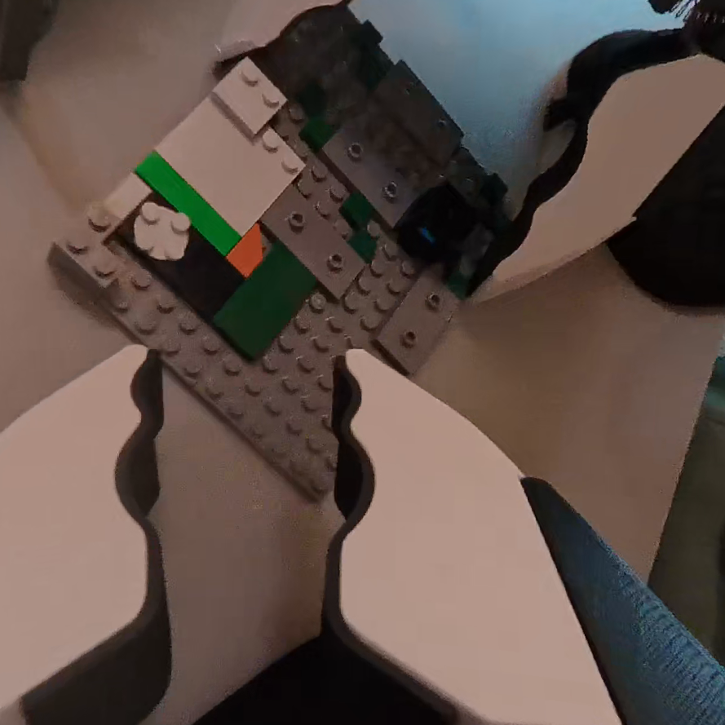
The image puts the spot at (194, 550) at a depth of 16 centimeters.
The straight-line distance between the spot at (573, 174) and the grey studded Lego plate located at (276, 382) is 10 centimeters.
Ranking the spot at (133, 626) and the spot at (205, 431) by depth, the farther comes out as the spot at (205, 431).
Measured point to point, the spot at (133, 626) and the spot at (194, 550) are 10 centimeters apart.
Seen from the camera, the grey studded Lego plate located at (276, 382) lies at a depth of 18 centimeters.
